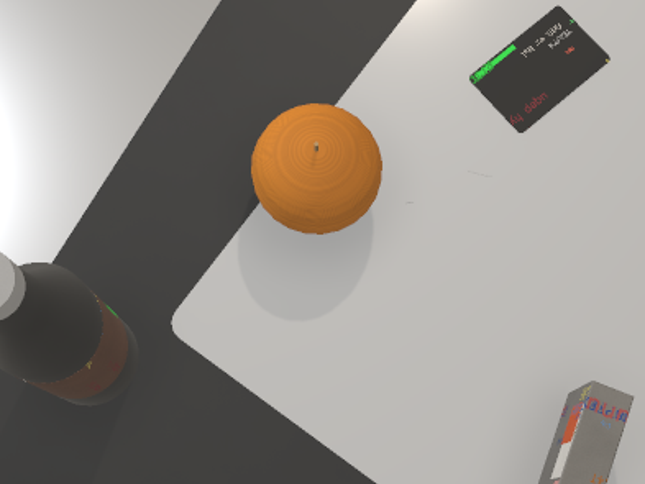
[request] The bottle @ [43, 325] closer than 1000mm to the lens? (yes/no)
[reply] yes
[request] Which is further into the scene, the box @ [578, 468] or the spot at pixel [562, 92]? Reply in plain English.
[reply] Probably the spot at pixel [562, 92].
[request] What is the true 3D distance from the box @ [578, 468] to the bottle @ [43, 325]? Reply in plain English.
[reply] The distance is about 303mm.
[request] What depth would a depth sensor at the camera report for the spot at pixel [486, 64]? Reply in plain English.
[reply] 748mm from the camera.
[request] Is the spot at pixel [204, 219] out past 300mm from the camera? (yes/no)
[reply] yes
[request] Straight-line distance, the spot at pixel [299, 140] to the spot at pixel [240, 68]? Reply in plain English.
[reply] ~117mm
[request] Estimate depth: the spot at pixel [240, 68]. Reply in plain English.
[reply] About 749mm from the camera.
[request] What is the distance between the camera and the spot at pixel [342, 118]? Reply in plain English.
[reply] About 668mm.
